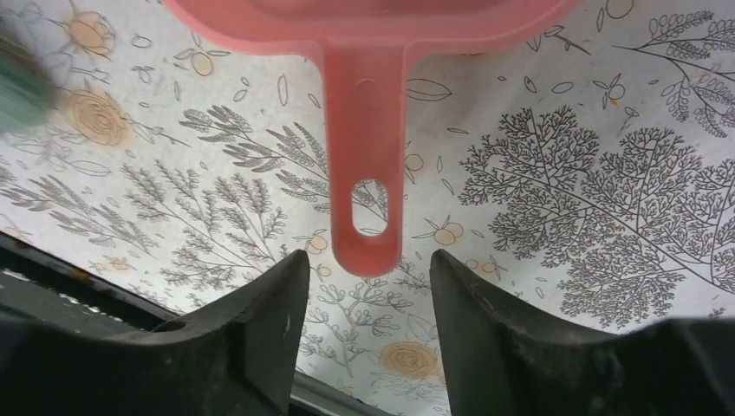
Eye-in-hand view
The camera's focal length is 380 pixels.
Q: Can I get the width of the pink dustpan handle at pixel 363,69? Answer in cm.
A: ~2.5 centimetres
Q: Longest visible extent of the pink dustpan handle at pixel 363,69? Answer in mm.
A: ~78 millimetres
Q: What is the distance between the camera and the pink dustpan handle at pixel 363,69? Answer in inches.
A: ~4.4 inches
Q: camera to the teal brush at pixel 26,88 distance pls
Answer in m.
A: ~0.168 metres
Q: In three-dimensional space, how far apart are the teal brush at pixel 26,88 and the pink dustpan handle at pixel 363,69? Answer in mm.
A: ~165 millimetres
